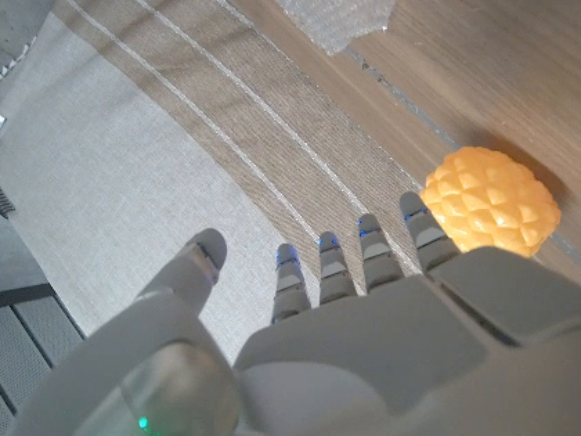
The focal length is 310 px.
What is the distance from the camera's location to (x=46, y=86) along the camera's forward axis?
2.890 feet

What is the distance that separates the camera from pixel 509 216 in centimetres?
21.5

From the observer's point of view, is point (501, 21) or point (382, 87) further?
point (382, 87)

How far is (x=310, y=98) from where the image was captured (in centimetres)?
65.5

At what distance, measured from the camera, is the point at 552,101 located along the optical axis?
0.169 meters

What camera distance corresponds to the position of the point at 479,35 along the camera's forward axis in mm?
177

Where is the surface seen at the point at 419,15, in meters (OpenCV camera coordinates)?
(0.087, -0.125, 0.206)

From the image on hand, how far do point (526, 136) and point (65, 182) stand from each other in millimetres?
1005

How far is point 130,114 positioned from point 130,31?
19.0 centimetres

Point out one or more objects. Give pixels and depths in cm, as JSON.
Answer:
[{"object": "ball", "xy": [491, 202], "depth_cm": 22.1}]

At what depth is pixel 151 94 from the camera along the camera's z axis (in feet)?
2.553

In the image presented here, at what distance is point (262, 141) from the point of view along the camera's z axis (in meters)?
0.688

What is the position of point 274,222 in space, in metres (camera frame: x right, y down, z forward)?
(-0.033, 0.009, 0.675)

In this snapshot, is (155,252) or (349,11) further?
(155,252)

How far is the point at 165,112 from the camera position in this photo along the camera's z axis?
0.765 meters

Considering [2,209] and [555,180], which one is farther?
[2,209]

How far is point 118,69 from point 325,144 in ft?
1.890

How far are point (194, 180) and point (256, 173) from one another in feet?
0.522
